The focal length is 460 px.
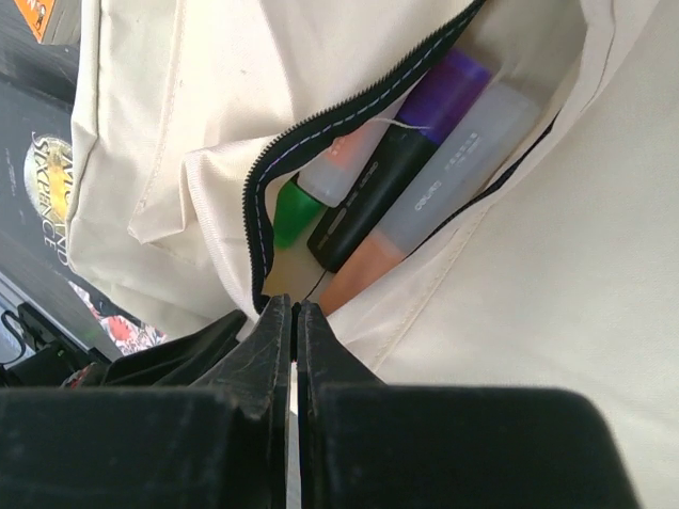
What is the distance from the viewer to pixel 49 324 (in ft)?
1.757

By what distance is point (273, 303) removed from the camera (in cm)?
13.5

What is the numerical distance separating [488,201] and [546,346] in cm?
7.2

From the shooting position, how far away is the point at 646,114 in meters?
0.164

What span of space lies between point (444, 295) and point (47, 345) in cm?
51.3

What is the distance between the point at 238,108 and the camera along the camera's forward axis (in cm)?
21.8

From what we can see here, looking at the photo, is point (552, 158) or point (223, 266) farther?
point (223, 266)

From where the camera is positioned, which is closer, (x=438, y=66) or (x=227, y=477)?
(x=227, y=477)

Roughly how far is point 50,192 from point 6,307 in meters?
0.353

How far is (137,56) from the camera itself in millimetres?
236

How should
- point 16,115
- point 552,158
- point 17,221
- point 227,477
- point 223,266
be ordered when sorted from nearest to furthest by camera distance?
1. point 227,477
2. point 552,158
3. point 223,266
4. point 16,115
5. point 17,221

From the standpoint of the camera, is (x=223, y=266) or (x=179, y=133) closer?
(x=223, y=266)

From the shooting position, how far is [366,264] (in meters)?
0.207

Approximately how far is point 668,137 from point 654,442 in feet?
0.411

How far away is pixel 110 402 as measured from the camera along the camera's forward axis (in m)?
0.033

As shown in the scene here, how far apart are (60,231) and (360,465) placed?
0.400 m

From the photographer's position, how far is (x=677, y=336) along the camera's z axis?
7.24 inches

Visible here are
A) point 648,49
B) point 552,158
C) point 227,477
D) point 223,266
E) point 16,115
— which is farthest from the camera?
point 16,115

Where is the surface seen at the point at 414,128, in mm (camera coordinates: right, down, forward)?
(30, -50, 186)

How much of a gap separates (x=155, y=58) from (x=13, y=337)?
550mm

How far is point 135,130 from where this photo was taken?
0.254 m

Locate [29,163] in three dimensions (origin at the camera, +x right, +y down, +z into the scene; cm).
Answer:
(-24.4, -7.2, 34.4)

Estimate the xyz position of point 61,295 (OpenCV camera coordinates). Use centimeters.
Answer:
(-31.2, 4.6, 49.3)
